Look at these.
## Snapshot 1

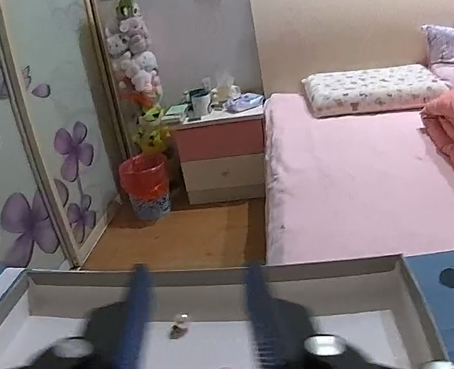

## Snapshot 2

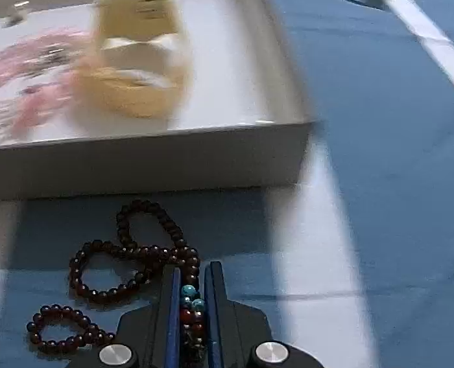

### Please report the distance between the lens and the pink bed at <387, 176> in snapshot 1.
3.6 feet

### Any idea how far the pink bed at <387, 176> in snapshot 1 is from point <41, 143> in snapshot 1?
4.4 feet

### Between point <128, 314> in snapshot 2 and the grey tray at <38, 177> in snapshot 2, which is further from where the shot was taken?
the grey tray at <38, 177> in snapshot 2

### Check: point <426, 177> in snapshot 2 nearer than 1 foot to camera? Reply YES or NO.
YES

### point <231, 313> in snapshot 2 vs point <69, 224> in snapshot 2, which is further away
point <69, 224> in snapshot 2

